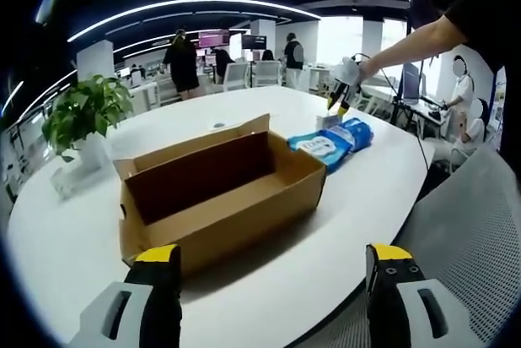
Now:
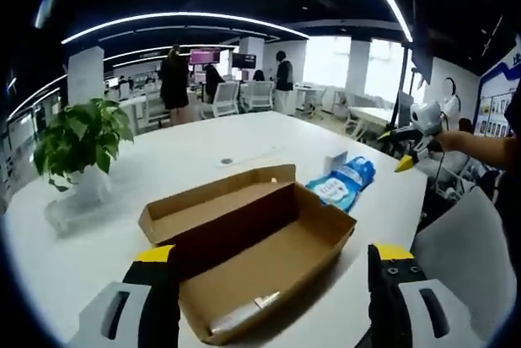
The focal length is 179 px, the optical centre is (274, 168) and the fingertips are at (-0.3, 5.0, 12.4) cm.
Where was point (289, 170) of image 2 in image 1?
[264, 120]
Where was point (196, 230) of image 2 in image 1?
[164, 168]
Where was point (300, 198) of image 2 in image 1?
[273, 146]
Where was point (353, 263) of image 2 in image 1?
[331, 220]
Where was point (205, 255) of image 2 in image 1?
[172, 197]
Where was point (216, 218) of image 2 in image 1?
[182, 157]
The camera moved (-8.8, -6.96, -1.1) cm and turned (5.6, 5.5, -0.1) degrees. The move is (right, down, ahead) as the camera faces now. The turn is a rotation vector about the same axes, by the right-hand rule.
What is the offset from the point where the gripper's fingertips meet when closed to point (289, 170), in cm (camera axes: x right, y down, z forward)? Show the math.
In image 1: (264, 120)
Lens distortion: small
Without the rotation = (264, 120) rotated by (-5.6, -5.5, 0.1) degrees = (247, 138)
Disparity in x = 247 - 289 = -42 px
Pixels from centre = 247 - 274 = -27 px
Depth = (focal length × move right - pixels from centre × move ahead) / disparity = (179 × (-8.8) - (-27) × (-1.1)) / (-42) = (-1575.2 - 29.7) / (-42) = -1604.9 / (-42) = 38.2 cm
Right of the camera = (x - centre x) × depth / focal length = (289 - 274) × 38.2 / 179 = 3.2 cm
Down from the camera = (y - centre y) × depth / focal length = (170 - 168) × 38.2 / 179 = 0.4 cm
Offset = (right, down, depth) - fingertips = (3.2, 0.4, 38.2) - (-0.3, 5.0, 12.4) = (3.5, -4.6, 25.8) cm
Between the fingers? no
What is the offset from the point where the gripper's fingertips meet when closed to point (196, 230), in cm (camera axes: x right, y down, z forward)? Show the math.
In image 1: (164, 168)
Lens distortion: too large to triangulate
Depth ≈ 23.9 cm
Right of the camera ≈ -11.7 cm
Down from the camera ≈ 9.2 cm
Offset = (right, down, depth) - fingertips = (-11.7, 9.2, 23.9) - (-0.3, 5.0, 12.4) = (-11.4, 4.2, 11.5) cm
Between the fingers? no
